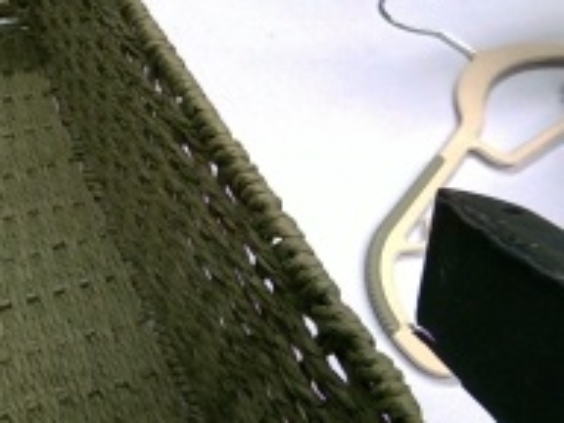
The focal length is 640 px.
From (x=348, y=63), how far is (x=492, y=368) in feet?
1.112

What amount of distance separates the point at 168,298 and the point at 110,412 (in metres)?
0.048

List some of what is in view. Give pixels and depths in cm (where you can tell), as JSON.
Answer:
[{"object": "hanger", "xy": [427, 171]}, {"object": "basket wall", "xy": [192, 171], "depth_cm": 18.9}]

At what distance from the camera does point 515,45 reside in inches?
18.33

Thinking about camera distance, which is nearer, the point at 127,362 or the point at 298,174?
the point at 127,362

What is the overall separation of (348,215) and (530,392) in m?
0.240

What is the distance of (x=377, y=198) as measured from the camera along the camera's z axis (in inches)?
13.50

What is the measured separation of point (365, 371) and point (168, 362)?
0.426 feet

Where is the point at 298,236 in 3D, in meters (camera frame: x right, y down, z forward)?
(0.003, 0.006, 0.154)

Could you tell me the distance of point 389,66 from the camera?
0.422 meters

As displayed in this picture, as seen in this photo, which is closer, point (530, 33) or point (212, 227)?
point (212, 227)

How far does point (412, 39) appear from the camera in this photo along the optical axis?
44.8 cm

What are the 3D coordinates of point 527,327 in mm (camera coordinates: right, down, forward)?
(31, 15, 90)

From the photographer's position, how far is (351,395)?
14.5 centimetres

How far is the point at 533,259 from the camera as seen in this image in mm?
90

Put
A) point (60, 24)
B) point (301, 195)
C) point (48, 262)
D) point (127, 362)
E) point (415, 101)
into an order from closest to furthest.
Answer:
point (127, 362) → point (48, 262) → point (60, 24) → point (301, 195) → point (415, 101)

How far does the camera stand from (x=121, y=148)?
24.3 cm

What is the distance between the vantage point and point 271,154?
1.137 ft
